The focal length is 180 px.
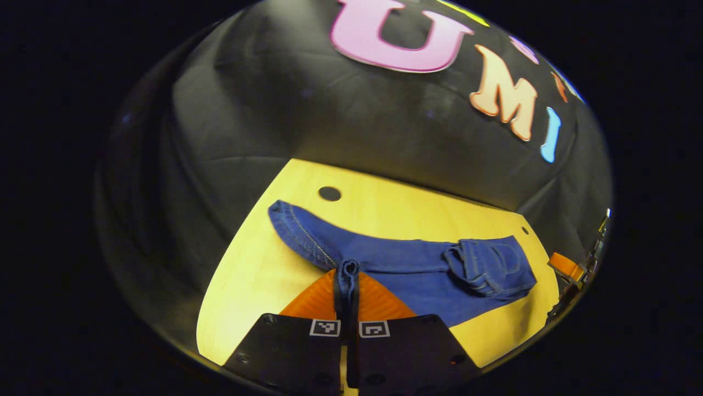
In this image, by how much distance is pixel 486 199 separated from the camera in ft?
1.797

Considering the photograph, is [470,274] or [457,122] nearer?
[470,274]

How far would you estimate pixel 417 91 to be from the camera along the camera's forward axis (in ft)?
1.005

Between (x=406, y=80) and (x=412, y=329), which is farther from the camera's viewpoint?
(x=406, y=80)

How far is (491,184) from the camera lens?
0.493 metres

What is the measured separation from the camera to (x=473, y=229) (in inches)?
16.40

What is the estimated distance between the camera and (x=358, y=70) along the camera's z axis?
278mm

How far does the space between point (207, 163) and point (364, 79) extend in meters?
0.526

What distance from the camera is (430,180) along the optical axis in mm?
501

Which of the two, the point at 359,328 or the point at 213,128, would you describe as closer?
the point at 359,328

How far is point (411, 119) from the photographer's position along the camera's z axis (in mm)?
363

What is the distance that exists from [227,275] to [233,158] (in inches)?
15.55

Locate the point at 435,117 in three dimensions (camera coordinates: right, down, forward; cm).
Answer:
(20.7, -23.4, 35.2)

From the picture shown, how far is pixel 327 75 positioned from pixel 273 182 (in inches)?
12.36

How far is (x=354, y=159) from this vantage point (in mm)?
461

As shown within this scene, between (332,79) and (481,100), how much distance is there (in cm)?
38.5

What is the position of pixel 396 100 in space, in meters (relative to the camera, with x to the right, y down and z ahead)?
(0.104, -0.260, 0.331)
